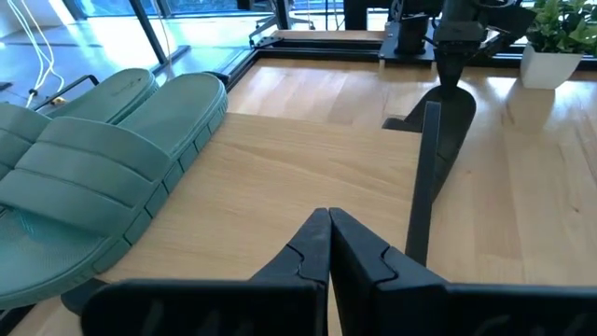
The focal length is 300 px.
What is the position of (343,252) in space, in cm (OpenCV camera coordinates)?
(1.1, 2.2, 8.0)

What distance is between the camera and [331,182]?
246mm

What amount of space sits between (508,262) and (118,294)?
391mm

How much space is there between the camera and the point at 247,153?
0.925 ft

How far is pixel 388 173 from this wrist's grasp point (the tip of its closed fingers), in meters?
0.14

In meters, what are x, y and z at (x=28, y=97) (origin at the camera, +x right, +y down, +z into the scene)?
(-2.129, -0.571, 2.332)

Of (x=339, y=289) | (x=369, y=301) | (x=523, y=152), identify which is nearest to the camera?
(x=369, y=301)

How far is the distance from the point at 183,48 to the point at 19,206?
293.7cm

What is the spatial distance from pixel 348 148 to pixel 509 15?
330mm

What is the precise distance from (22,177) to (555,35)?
0.67m

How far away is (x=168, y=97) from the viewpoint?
0.34m

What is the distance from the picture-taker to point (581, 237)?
33.5 centimetres

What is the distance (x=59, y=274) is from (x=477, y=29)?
47.5 cm

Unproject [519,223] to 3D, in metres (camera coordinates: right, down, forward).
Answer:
(0.260, 0.063, 0.356)

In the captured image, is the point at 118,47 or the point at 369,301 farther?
the point at 118,47

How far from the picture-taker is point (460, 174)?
1.385 feet

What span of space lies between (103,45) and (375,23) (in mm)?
3195

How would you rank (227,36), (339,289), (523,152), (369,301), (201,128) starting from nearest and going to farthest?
(369,301) → (339,289) → (201,128) → (523,152) → (227,36)

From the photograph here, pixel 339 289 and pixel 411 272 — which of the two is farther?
pixel 339 289

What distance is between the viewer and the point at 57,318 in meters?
0.34

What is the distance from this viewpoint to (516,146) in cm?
44.9

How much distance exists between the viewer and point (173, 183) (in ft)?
0.84

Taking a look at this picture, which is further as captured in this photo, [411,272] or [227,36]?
[227,36]

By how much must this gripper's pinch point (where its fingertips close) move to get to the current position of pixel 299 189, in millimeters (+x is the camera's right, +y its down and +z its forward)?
(-11, -4, 134)

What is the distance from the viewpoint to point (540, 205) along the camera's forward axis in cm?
37.0

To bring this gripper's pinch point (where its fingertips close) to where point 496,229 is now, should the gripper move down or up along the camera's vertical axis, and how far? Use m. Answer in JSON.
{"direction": "down", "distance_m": 0.050}

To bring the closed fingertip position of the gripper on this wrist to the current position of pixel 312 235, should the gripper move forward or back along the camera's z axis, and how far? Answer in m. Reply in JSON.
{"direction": "back", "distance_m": 0.028}
